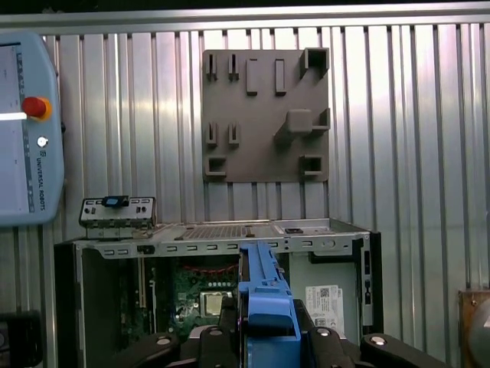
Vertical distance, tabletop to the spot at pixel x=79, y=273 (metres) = 0.167
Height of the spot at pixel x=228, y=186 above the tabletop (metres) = 0.000
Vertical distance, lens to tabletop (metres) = 0.503
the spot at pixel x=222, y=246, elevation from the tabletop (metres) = 0.173
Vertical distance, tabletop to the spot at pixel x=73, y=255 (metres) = 0.170
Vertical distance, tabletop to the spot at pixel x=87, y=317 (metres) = 0.158
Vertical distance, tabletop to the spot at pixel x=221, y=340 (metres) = 0.400
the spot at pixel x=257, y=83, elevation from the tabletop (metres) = 0.017
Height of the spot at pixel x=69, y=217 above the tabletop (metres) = 0.000
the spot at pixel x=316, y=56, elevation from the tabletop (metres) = 0.028
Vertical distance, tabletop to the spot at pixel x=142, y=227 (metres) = 0.125
